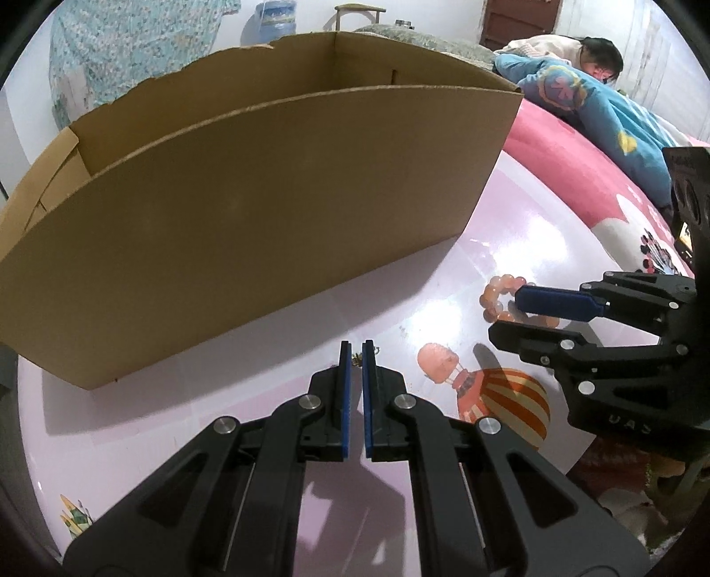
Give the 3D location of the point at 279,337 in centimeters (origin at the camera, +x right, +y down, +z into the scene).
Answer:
(-4.1, 2.9, 13.8)

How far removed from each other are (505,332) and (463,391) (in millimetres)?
37

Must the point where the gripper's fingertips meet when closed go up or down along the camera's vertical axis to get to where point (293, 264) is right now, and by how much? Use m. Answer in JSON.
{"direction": "up", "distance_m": 0.043}

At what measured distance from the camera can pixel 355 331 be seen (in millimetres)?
143

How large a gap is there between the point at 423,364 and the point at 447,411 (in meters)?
0.028

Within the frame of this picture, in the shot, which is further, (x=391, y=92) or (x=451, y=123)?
(x=451, y=123)

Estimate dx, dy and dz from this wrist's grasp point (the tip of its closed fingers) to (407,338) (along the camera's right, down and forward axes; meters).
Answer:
(0.027, -0.005, 0.011)

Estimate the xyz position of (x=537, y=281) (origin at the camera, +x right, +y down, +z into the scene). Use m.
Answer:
(0.126, -0.001, 0.161)

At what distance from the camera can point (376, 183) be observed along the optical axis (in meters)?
0.105

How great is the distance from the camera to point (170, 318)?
0.103m

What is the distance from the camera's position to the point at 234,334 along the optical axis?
5.39 inches

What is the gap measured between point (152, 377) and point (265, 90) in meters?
0.264

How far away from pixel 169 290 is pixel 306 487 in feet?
0.344

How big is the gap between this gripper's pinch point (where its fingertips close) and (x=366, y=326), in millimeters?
19

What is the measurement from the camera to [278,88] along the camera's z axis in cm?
21.5

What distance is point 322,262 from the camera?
0.132m

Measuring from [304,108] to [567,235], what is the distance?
223 millimetres

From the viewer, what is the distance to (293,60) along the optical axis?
19.7 cm

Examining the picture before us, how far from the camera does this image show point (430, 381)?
0.129m

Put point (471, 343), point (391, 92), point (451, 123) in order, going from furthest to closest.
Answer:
point (471, 343), point (451, 123), point (391, 92)

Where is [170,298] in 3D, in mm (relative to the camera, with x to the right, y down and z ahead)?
(-78, 6, 95)

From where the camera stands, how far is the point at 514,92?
0.089 metres

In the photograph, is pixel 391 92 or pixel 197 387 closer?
pixel 391 92

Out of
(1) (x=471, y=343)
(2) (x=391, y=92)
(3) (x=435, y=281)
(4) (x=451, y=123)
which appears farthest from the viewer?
(3) (x=435, y=281)

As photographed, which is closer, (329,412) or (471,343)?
(329,412)

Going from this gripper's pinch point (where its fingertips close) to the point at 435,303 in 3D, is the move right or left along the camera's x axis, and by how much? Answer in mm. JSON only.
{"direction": "right", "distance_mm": 46}

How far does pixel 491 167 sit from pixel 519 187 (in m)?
0.104
